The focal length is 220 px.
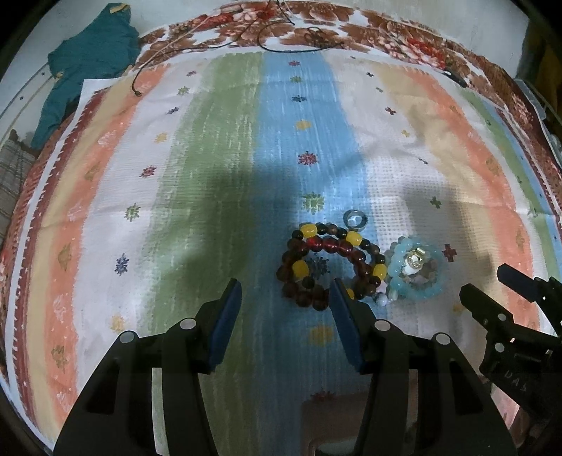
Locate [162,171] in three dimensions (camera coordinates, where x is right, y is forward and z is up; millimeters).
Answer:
(-140, 213, 69)

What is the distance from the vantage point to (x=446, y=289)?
0.529ft

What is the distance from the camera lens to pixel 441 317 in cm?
15.2

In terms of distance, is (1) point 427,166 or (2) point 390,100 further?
(2) point 390,100

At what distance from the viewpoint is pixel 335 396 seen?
133 millimetres

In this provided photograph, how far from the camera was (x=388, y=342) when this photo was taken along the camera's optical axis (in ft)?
0.214

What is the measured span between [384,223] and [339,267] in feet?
0.204

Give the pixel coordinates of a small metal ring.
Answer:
[355,219]

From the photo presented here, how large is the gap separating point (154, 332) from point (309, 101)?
1.067ft

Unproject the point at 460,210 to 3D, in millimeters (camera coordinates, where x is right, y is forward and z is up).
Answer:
(207, 192, 25)

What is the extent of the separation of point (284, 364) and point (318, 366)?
0.027 metres

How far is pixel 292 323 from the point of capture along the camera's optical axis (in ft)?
0.517

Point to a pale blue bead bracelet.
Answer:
(416, 272)

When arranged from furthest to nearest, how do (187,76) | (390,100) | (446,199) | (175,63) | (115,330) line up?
(175,63) > (187,76) > (390,100) > (446,199) > (115,330)

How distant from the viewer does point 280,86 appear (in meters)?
0.274

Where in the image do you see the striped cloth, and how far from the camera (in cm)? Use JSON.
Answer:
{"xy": [224, 147], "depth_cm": 22.6}

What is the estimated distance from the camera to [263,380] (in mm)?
137

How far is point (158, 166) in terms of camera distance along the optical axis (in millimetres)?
216

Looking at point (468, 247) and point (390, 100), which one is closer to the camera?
point (468, 247)

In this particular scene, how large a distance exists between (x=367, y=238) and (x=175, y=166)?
0.711ft

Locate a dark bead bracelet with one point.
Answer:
[328,261]
